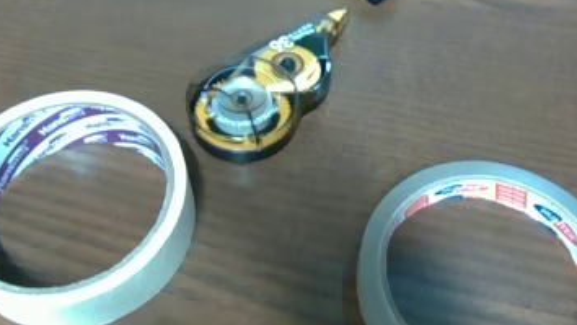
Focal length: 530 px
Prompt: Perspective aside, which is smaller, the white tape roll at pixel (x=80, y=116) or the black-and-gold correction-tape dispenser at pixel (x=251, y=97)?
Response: the black-and-gold correction-tape dispenser

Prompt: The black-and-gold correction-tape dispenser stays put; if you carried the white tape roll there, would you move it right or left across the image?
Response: right

